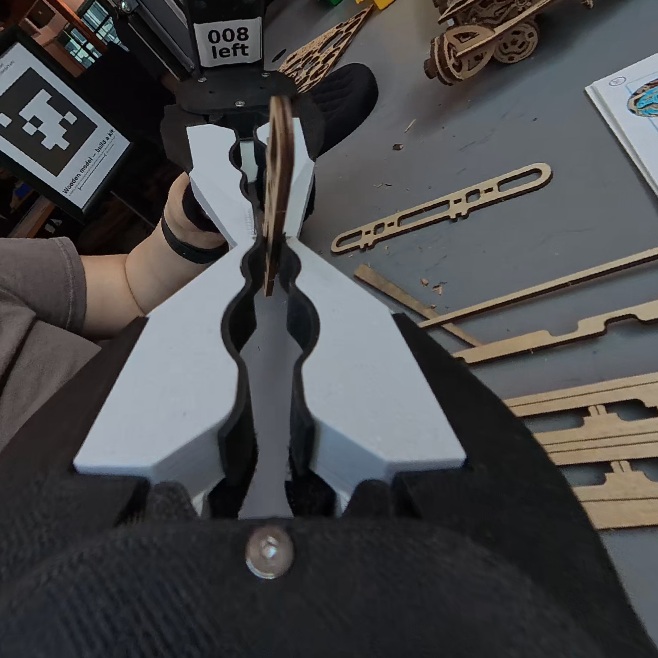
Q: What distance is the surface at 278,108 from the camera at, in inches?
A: Close to 4.1 in.
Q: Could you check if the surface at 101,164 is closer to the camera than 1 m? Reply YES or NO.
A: YES
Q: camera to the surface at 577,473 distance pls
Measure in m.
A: Roughly 0.146 m from the viewpoint.
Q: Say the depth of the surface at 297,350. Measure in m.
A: Approximately 0.248 m.
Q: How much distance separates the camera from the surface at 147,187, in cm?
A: The depth is 221.2 cm.
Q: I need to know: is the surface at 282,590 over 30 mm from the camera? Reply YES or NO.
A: YES
